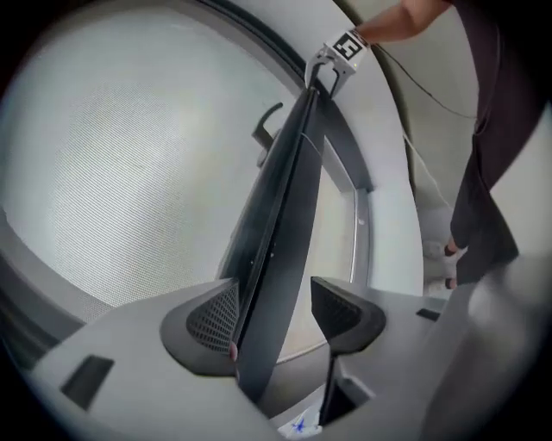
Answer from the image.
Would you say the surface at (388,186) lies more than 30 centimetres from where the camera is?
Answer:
Yes
